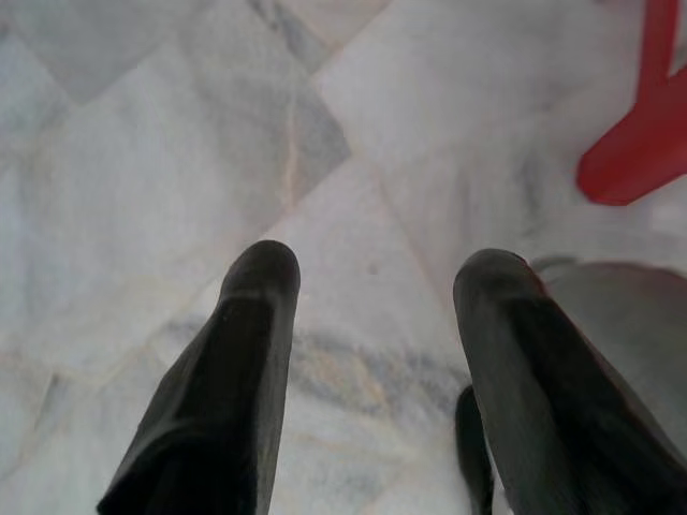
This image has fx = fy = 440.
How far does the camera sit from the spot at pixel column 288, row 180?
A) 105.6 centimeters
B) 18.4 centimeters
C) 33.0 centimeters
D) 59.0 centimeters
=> D
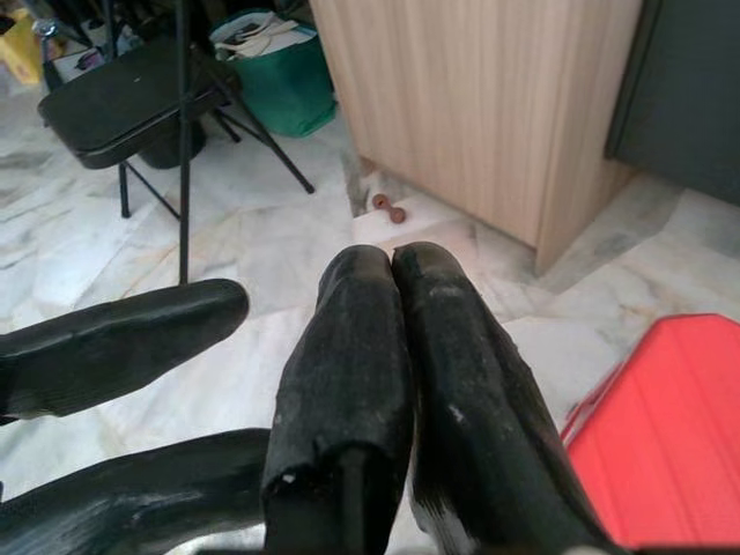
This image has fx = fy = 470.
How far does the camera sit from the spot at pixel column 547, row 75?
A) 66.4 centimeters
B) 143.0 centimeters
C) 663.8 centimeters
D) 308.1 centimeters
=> A
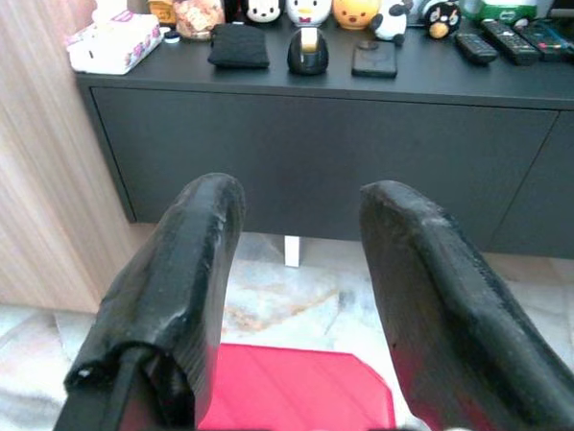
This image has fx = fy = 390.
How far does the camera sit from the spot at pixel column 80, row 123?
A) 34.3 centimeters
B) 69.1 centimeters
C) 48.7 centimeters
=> B
